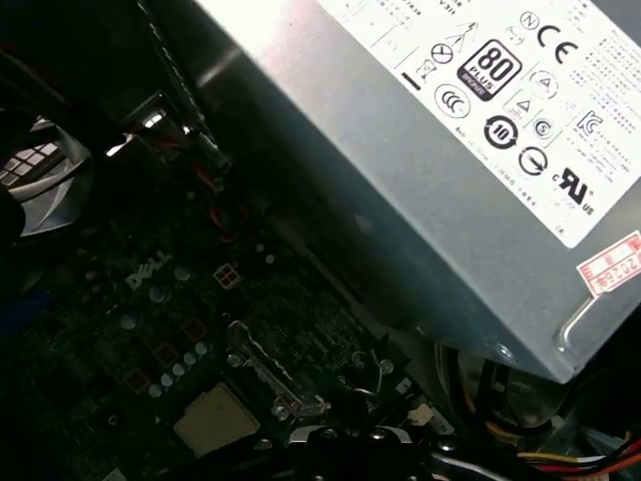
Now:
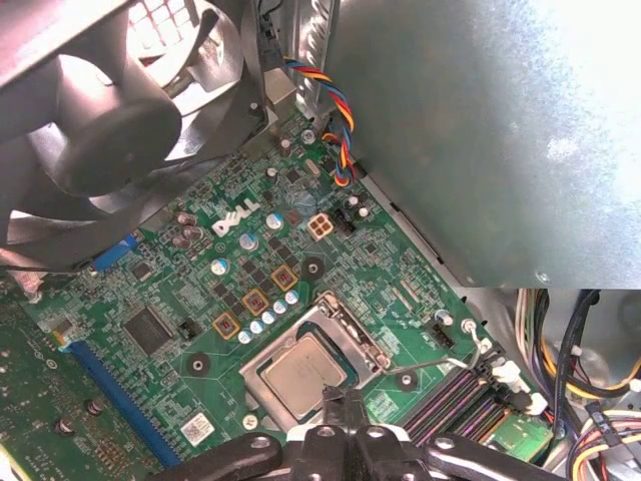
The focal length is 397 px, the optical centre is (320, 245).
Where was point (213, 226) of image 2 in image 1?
[126, 280]
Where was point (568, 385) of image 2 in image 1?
[487, 423]
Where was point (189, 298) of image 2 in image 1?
[104, 352]
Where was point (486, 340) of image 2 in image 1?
[406, 380]
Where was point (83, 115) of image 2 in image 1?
out of view
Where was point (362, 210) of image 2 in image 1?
[268, 257]
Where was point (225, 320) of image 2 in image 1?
[136, 374]
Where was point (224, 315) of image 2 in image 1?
[134, 369]
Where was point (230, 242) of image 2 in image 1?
[142, 295]
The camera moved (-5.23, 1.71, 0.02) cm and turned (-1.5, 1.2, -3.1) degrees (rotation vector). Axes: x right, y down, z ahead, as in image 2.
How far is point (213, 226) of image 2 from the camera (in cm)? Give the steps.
Same point in image 1: (126, 280)
Lens distortion: small
With the camera's turn undone = (126, 280) rotated by (1.5, -1.2, 3.1) degrees = (115, 259)
Shift in x = 115 − 213 = -98 px
Pixels from centre = 115 − 320 = -205 px
Depth = (focal length × move right − pixels from centre × move ahead) ÷ shift = (397 × (-5.23) − (-205) × 0.02) ÷ (-98) = (-2076.31 − (-4.1)) ÷ (-98) = -2072.21 ÷ (-98) = 21.1 cm
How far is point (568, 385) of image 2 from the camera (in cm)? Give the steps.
Same point in image 1: (487, 423)
Lens distortion: small
With the camera's turn undone = (487, 423) rotated by (1.5, -1.2, 3.1) degrees = (466, 418)
Shift in x = 466 − 568 = -102 px
Pixels from centre = 466 − 320 = 146 px
Depth = (focal length × move right − pixels from centre × move ahead) ÷ shift = (397 × (-5.23) − 146 × 0.02) ÷ (-102) = (-2076.31 − 2.92) ÷ (-102) = -2079.23 ÷ (-102) = 20.4 cm
